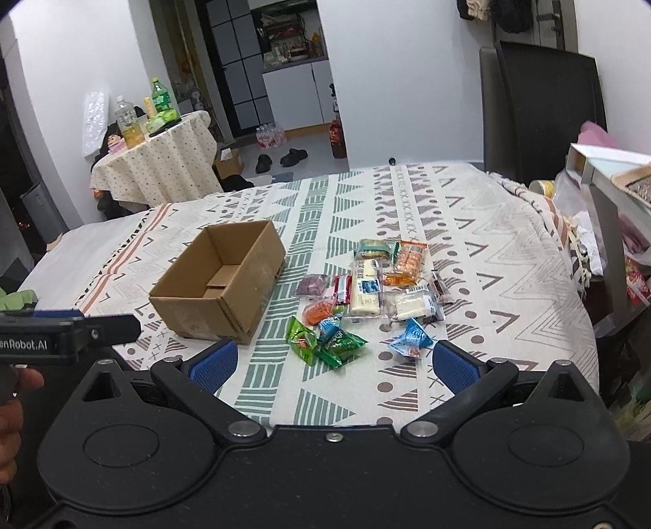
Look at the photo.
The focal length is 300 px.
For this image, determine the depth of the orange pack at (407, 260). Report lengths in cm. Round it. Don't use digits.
forty-eight centimetres

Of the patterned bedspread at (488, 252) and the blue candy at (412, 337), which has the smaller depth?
the blue candy

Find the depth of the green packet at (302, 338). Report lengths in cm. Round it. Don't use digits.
forty centimetres

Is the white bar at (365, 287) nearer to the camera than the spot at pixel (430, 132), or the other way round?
the white bar at (365, 287)

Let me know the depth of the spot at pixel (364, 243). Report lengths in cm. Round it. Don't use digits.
fifty-five centimetres

